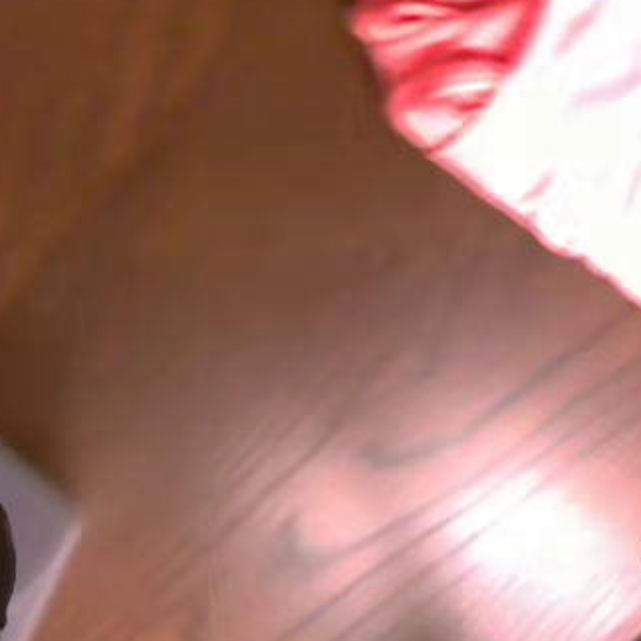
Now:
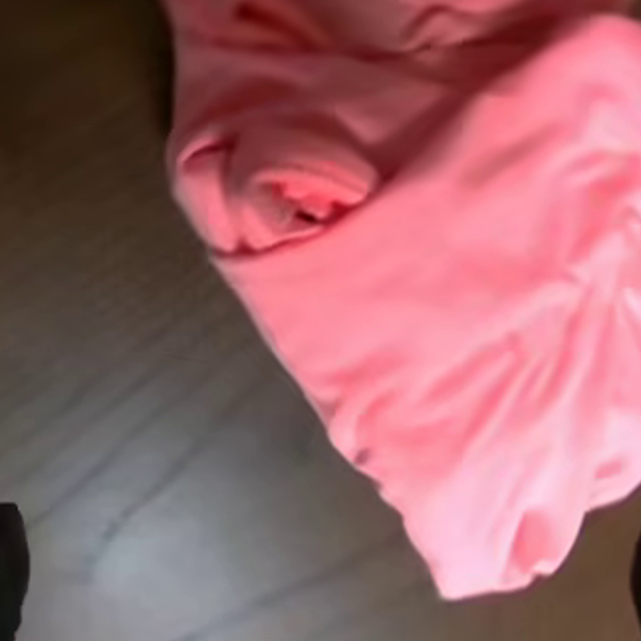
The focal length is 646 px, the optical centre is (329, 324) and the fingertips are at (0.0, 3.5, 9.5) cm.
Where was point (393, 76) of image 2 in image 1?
[493, 9]
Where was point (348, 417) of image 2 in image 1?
[547, 219]
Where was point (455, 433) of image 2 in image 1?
[623, 203]
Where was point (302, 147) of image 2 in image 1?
[451, 71]
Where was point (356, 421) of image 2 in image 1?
[553, 220]
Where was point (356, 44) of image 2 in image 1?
[465, 3]
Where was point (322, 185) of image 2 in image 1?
[470, 86]
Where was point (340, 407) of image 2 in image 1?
[538, 214]
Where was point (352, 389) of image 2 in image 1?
[541, 200]
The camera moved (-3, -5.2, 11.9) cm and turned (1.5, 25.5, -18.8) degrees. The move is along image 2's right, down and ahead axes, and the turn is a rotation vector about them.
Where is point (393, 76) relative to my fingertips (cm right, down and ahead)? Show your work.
In image 1: (493, 9)
Lens distortion: small
With the camera's turn undone = (493, 9) rotated by (-1.5, -25.5, 18.8) degrees = (291, 62)
Disparity in x = 291 - 393 = -102 px
Pixels from centre = 291 - 329 = -38 px
Depth = (focal length * move right - pixels from centre * move ahead) / disparity = (646 * (-3) - (-38) * 11.9) / (-102) = (-1938 - (-452.2)) / (-102) = -1485.8 / (-102) = 14.6 cm
Right of the camera = (x - centre x) * depth / focal length = (393 - 329) * 14.6 / 646 = 1.4 cm
Down from the camera = (y - centre y) * depth / focal length = (76 - 324) * 14.6 / 646 = -5.6 cm
Offset = (right, down, depth) - fingertips = (1.4, -5.6, 14.6) - (0.0, 3.5, 9.5) = (1.4, -9.1, 5.1) cm
Is that point where the fingertips would close? no
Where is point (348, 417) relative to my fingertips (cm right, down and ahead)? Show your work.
In image 1: (547, 219)
Lens distortion: small
With the camera's turn undone = (547, 219) rotated by (-1.5, -25.5, 18.8) degrees = (274, 267)
Disparity in y = 267 - 417 = -150 px
Pixels from centre = 267 - 324 = -57 px
Depth = (focal length * move down - pixels from centre * move ahead) / disparity = (646 * (-5.2) - (-57) * 11.9) / (-150) = (-3359.2 - (-678.3)) / (-150) = -2680.9 / (-150) = 17.9 cm
Right of the camera = (x - centre x) * depth / focal length = (348 - 329) * 17.9 / 646 = 0.5 cm
Down from the camera = (y - centre y) * depth / focal length = (417 - 324) * 17.9 / 646 = 2.6 cm
Offset = (right, down, depth) - fingertips = (0.5, 2.6, 17.9) - (0.0, 3.5, 9.5) = (0.5, -0.9, 8.4) cm
Is that point where the fingertips would close? no
